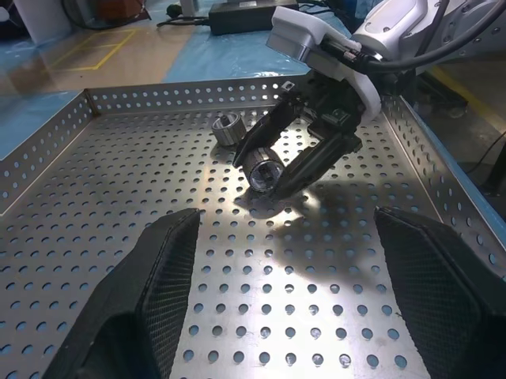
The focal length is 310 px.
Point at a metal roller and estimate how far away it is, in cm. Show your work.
Position in the image: (229, 129)
Opposite edges: (215, 136), (243, 122)
Size in the image = √((243 − 215)² + (136 − 122)²) = 31 px
True size ≈ 3.4 cm
Distance from the camera = focal length × true size / size in the image = 310 × 3.4 / 31 = 34.0 cm
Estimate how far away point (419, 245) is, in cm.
7.8
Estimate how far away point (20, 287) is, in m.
0.224
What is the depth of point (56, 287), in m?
0.221
